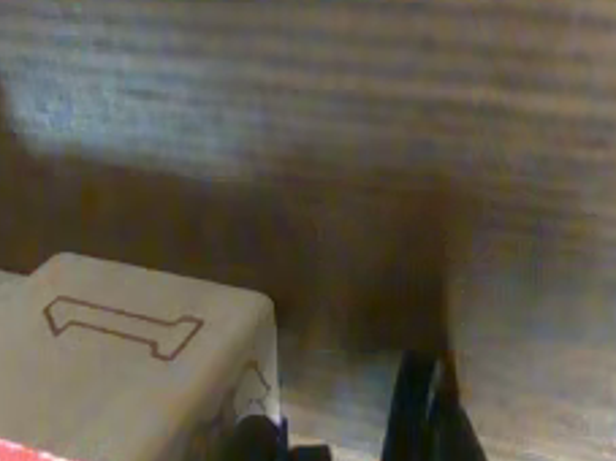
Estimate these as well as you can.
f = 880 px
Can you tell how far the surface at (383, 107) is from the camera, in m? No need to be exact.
0.08 meters

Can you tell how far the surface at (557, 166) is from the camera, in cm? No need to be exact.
8 centimeters

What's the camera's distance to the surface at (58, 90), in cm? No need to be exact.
10 centimeters

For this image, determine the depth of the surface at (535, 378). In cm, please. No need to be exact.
9 centimeters

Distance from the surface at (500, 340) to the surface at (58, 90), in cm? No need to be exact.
6 centimeters

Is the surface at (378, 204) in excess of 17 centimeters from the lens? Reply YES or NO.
NO

